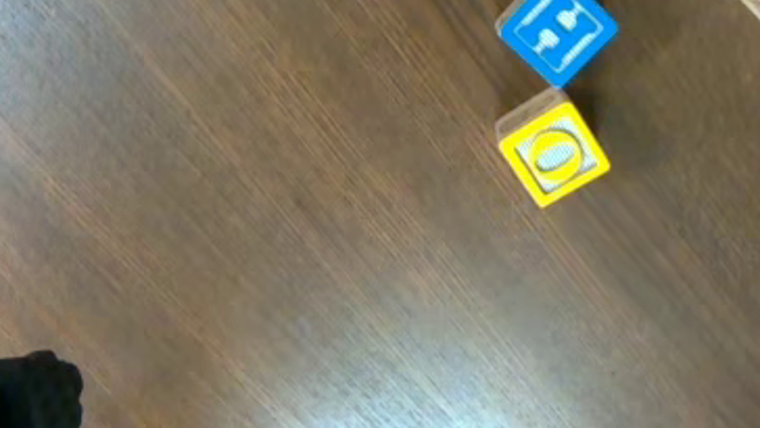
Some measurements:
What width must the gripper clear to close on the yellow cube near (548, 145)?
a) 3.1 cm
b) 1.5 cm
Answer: a) 3.1 cm
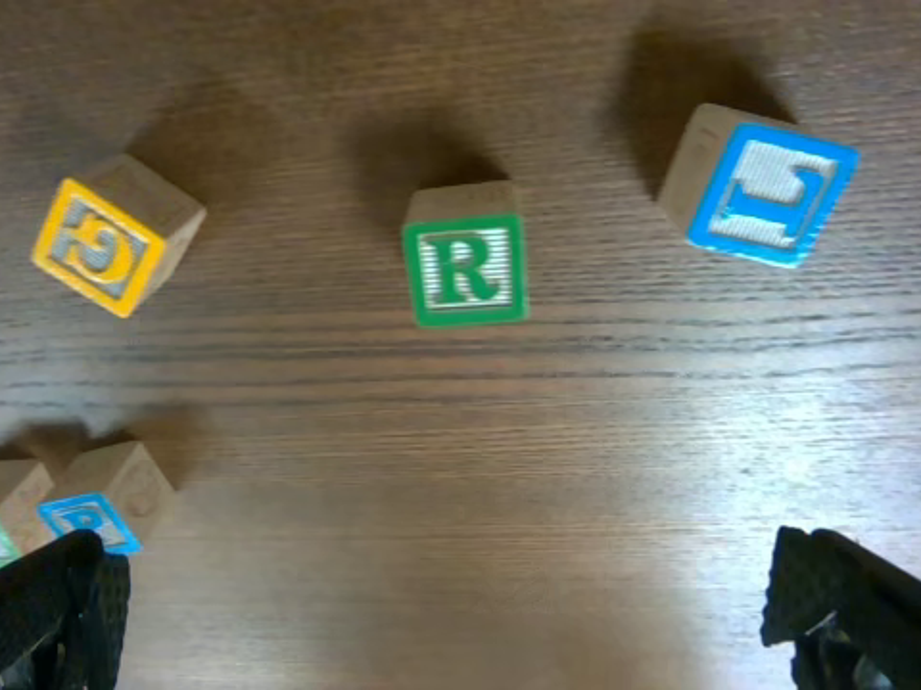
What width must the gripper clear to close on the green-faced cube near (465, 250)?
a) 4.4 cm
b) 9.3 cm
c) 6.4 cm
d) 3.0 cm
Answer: d) 3.0 cm
